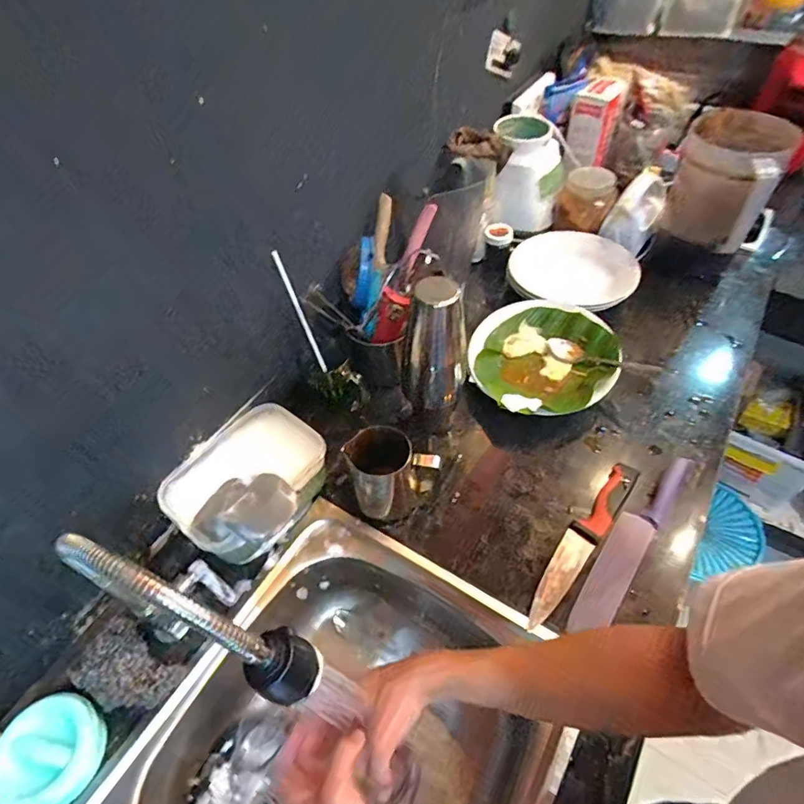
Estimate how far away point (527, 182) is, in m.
0.924
